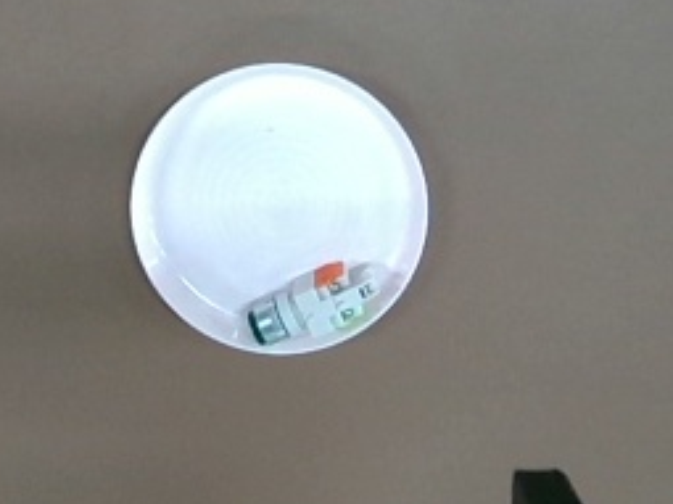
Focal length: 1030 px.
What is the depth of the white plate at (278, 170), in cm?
64.0
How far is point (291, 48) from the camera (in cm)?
63.8
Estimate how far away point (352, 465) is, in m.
0.67
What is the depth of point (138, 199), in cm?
63.7
